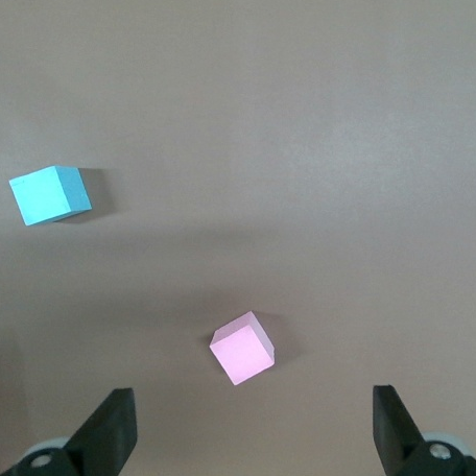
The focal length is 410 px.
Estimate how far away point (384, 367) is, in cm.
57.7
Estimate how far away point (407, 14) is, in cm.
51.6
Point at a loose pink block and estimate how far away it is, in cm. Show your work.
Location: (243, 349)
Endpoints: (228, 323), (256, 374)
Span in pixels = sqrt((256 - 228)^2 + (374 - 323)^2) = 58 px
True span: about 7.6 cm
Distance = focal length * true span / span in pixels = 410 * 7.6 / 58 = 53.7 cm
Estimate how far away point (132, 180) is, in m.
0.548
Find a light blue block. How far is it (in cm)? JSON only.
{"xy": [46, 194], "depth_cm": 48.8}
